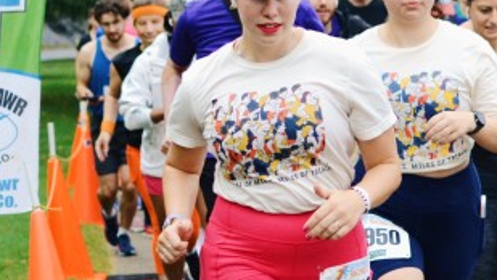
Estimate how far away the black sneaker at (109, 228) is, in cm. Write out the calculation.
Edges: (109, 213), (113, 247)
Physical size across the view: about 31.0 cm
Size in the image = sqrt((113 - 109)^2 + (247 - 213)^2) = 34 px
Focal length: about 1570 px
Depth = focal length * physical size / size in the image = 1570 * 31.0 / 34 = 1431.5 cm
